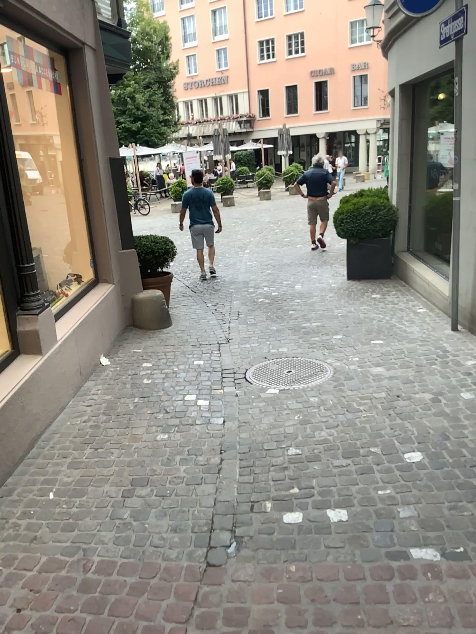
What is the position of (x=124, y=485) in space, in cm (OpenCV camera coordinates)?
(-62, 96, 288)

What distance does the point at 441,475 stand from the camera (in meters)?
2.72

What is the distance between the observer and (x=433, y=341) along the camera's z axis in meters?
4.78

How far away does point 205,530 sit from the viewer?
8.15ft

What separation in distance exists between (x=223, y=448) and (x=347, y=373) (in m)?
1.46

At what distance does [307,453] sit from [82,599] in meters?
1.48

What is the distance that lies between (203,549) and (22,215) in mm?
2481

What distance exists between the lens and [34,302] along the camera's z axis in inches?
147

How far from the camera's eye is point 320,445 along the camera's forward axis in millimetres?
3160

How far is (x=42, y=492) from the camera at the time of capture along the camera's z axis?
2816mm

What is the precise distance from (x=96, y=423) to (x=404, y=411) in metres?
2.07

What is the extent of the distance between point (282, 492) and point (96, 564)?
98 cm

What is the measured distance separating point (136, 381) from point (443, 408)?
2.37m

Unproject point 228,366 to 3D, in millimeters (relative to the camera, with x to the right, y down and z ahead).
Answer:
(-78, 499, 4637)

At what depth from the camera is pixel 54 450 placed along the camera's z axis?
3.23 meters

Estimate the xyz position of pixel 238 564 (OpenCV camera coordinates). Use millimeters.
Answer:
(4, 1085, 2240)

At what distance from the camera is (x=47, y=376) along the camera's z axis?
3.51m

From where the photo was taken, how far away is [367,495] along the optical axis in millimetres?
2637
